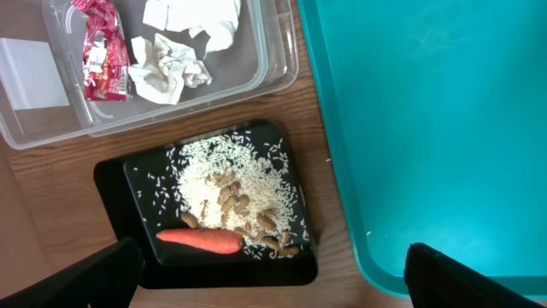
pre-approach fingertip alignment for the red wrapper seen at (105,50) (m; use signs: + is right and down) = [-0.20, -0.04]
the black tray seen at (181,266) or the carrot seen at (219,240) nearest fingertips = carrot
the red wrapper seen at (105,50) camera range (m) = 0.32
